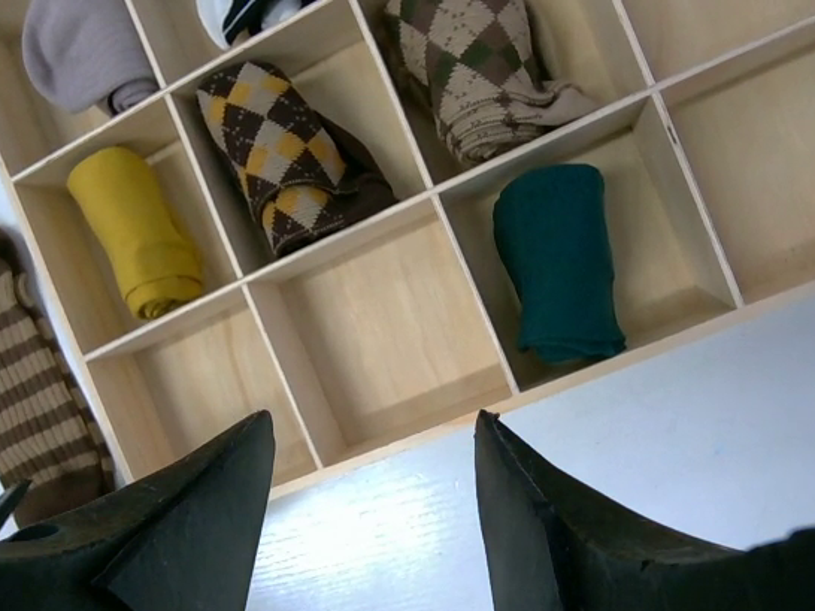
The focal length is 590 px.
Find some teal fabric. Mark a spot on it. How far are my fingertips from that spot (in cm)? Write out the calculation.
Where the fingertips would meet: at (371, 428), depth ≈ 14.9 cm
Teal fabric: at (551, 235), depth ≈ 27.6 cm
Ahead = object depth - fingertip depth = 27.6 - 14.9 = 12.7 cm
Right of the fingertips ≈ 8.0 cm
Down from the fingertips ≈ -7.5 cm
Straight-line distance = √(ahead² + right² + down²) = √(12.7² + 8.0² + (-7.5)²) = 16.8 cm
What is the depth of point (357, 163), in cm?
31.3
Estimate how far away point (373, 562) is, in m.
0.359
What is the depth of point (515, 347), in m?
0.312
